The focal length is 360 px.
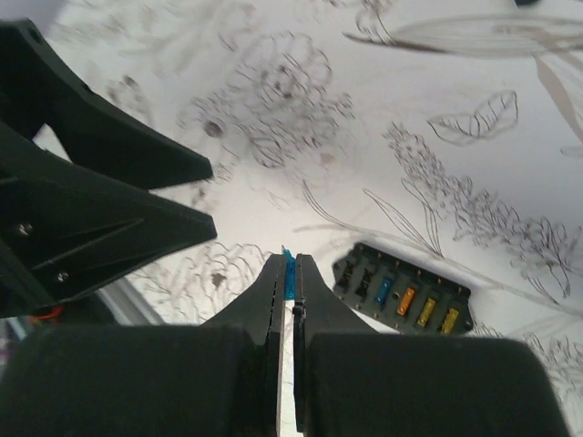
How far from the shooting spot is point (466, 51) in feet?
0.955

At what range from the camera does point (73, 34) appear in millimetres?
477

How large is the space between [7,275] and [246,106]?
0.263 metres

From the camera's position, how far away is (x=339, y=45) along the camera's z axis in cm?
33.3

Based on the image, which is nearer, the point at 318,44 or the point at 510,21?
the point at 510,21

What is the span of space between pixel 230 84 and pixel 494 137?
25.5 centimetres

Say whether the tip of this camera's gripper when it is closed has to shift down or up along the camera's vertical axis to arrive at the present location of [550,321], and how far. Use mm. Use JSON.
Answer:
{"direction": "down", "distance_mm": 53}

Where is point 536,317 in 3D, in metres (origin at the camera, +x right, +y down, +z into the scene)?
(0.172, 0.069, 0.251)

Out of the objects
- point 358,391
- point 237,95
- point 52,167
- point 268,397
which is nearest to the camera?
point 358,391

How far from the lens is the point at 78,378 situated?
3.1cm

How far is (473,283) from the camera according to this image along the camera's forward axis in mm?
269

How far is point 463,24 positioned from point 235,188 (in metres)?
0.246

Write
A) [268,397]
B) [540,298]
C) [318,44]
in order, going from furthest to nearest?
[318,44] > [540,298] > [268,397]

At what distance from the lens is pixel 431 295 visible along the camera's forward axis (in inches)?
9.80

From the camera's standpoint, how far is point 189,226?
0.585 ft

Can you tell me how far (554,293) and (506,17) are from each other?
217 mm

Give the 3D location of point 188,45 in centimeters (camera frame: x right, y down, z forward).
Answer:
(-12.0, -19.8, 40.1)

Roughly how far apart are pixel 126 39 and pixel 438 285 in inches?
17.78

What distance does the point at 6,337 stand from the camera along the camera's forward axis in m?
0.386

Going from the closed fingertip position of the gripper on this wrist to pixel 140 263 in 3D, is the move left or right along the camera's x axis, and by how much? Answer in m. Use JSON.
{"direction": "left", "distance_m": 0.071}

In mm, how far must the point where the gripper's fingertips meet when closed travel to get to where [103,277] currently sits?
90

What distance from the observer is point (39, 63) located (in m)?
0.175

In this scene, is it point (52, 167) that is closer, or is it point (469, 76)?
point (52, 167)

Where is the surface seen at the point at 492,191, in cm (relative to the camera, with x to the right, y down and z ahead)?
(15.1, -2.2, 27.2)

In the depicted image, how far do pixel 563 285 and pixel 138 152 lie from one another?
11.68 inches

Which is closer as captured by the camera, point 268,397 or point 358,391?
point 358,391

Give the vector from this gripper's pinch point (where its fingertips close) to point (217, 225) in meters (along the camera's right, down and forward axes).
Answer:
(-0.071, -0.013, 0.208)
